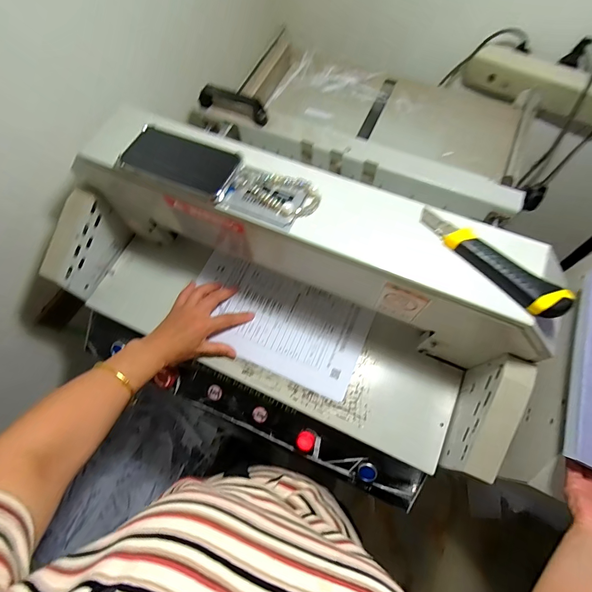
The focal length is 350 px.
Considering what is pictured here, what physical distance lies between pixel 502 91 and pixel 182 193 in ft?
2.40

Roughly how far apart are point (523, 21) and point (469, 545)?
145.3cm

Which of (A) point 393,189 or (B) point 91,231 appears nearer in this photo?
(B) point 91,231

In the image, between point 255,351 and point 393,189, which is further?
point 393,189

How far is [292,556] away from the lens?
245mm

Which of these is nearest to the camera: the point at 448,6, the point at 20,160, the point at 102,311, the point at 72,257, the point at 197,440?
the point at 20,160

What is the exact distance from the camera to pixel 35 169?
1.407 ft

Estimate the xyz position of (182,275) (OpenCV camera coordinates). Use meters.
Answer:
(-0.208, -0.038, 0.640)

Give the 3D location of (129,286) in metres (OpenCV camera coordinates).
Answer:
(-0.296, -0.016, 0.620)

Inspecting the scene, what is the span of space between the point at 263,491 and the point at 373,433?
0.22 metres

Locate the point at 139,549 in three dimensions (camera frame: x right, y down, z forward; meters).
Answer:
(-0.097, 0.157, 0.216)

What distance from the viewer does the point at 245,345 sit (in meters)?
0.55

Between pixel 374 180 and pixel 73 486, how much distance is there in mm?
1077

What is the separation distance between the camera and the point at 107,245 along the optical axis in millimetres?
594

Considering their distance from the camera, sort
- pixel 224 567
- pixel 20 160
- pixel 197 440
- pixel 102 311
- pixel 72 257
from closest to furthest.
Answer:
pixel 224 567, pixel 20 160, pixel 72 257, pixel 102 311, pixel 197 440

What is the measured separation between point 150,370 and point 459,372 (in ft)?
1.47

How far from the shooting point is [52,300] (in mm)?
754

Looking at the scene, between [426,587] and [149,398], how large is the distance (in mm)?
1059

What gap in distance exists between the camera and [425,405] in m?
0.51

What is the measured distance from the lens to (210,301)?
543 mm

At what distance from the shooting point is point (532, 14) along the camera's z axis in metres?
0.70

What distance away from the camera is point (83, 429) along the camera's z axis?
366mm

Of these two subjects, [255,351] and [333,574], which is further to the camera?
[255,351]
